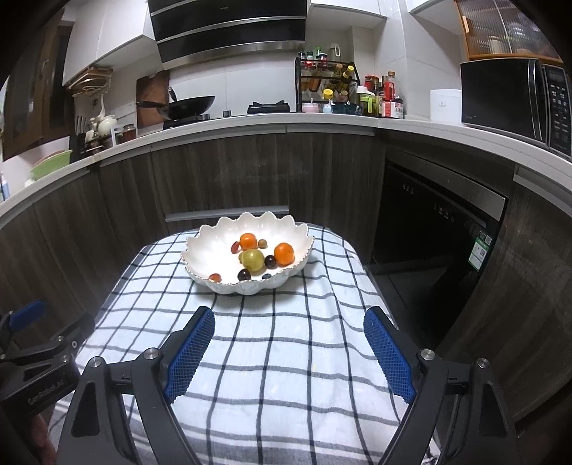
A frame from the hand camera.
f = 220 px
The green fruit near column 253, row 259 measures 4.5 centimeters across.
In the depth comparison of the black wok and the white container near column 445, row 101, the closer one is the white container.
